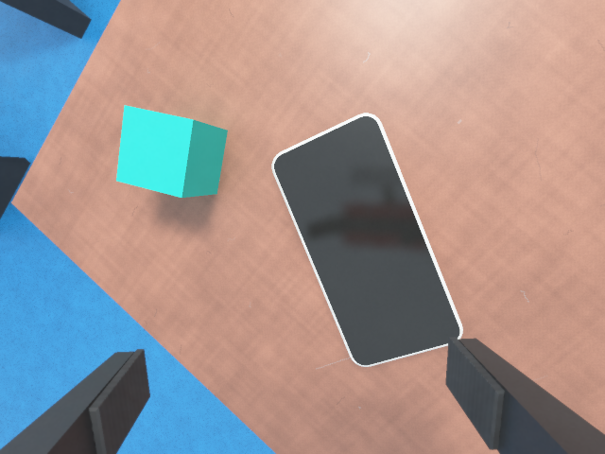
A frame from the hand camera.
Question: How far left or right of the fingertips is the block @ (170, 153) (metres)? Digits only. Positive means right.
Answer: -0.068

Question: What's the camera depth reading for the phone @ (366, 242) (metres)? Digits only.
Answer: 0.203

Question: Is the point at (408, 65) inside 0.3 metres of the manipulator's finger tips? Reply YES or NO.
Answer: YES

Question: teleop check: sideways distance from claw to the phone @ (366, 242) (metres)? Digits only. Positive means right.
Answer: 0.043

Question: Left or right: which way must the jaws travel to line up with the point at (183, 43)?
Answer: left

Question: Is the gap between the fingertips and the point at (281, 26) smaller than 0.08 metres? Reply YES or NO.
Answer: NO

